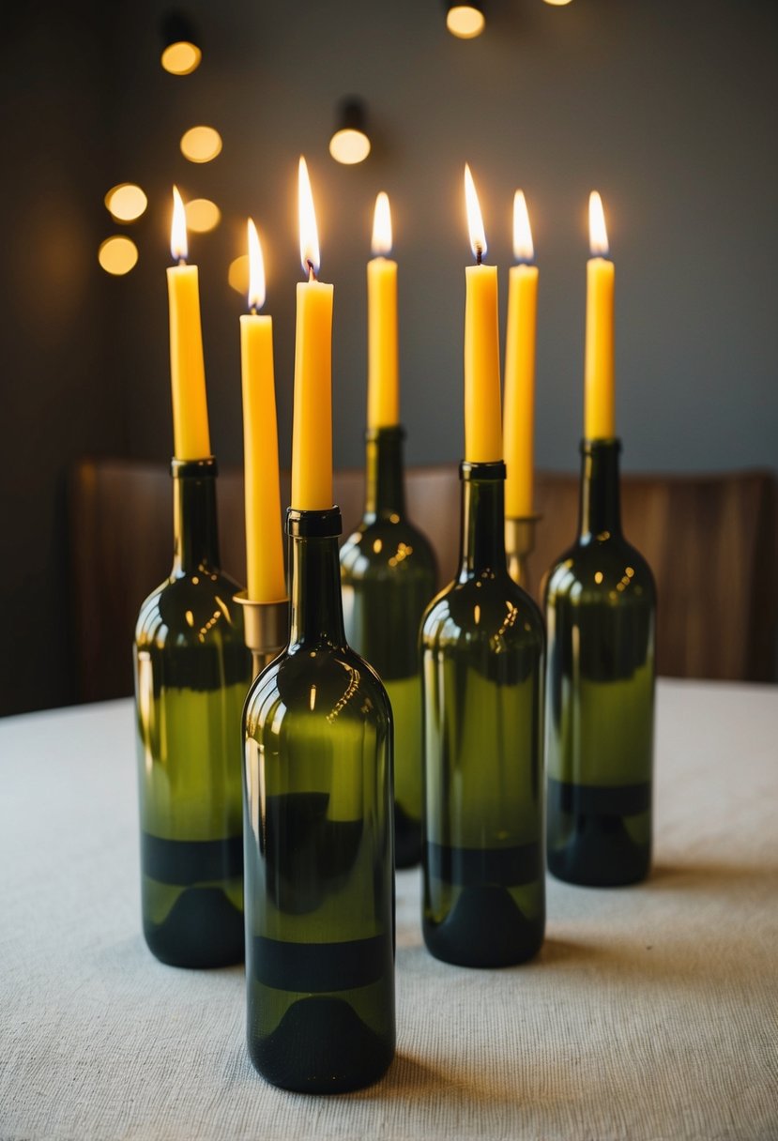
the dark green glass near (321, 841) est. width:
75 mm
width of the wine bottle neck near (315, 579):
25 mm
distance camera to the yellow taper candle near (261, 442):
1046 mm
